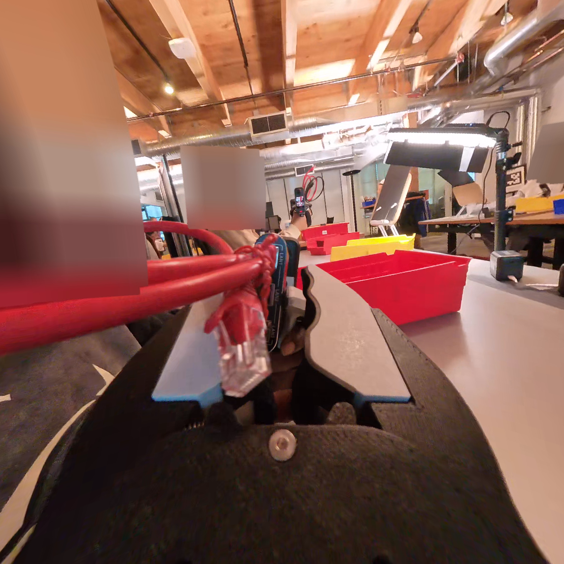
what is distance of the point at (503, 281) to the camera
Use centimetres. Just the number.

56.9

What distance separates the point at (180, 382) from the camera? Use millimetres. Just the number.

66

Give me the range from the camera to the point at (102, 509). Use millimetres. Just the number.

41

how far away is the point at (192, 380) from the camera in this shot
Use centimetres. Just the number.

6.7

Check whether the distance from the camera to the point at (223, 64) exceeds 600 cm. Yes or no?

no

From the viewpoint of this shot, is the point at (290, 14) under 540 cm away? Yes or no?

yes

